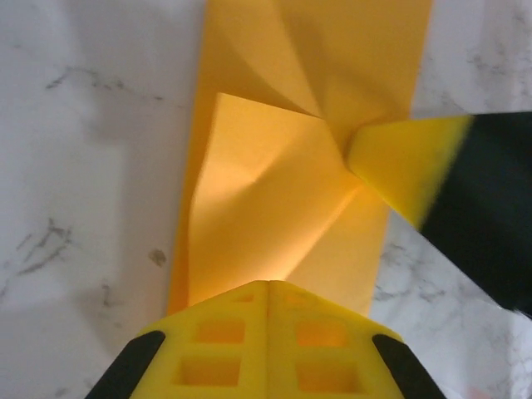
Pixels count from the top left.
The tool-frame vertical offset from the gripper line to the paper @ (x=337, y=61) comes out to 0.059 m up.
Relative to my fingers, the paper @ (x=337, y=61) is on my right.
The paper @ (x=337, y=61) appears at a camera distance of 0.111 m.
